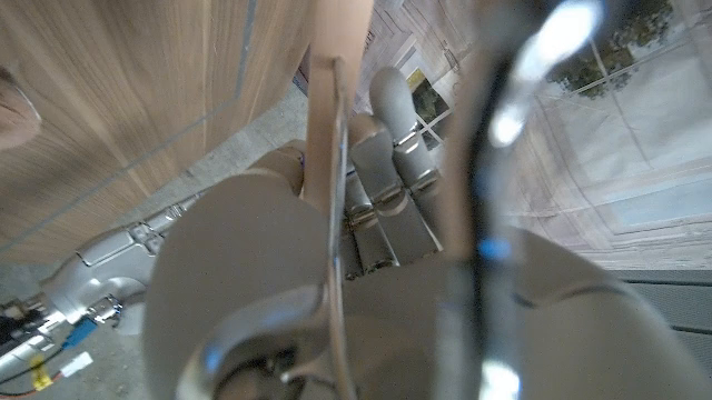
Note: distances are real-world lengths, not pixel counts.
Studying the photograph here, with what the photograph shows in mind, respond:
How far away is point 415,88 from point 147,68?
540 mm

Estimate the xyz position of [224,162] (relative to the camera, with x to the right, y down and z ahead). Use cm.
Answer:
(-39.3, -12.4, 77.1)

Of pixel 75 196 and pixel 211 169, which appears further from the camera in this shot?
pixel 211 169

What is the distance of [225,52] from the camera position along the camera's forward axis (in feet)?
1.405

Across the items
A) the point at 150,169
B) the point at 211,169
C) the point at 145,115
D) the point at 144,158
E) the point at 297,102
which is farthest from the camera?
the point at 297,102

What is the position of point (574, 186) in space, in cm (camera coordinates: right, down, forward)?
(44.5, -3.6, 49.2)

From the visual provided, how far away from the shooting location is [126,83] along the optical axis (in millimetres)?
317

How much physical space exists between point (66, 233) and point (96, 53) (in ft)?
1.372

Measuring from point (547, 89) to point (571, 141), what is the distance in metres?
0.098

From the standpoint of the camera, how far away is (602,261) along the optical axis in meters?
0.583

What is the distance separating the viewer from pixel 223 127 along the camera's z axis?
0.681m

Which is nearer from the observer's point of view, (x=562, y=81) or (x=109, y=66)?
(x=109, y=66)

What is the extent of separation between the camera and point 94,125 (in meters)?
0.328

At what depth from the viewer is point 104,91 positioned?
11.86 inches

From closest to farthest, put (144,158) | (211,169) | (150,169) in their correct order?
1. (144,158)
2. (150,169)
3. (211,169)

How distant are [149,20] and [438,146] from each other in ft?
2.115

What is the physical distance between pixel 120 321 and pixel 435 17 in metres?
0.678

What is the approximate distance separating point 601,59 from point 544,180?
0.737 feet

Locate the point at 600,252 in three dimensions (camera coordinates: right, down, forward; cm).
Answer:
(57.1, 9.8, 56.6)

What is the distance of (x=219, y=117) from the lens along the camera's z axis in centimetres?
61.3

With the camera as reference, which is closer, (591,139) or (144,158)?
(591,139)

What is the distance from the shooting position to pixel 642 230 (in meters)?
0.482

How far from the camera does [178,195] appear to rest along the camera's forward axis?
2.284ft
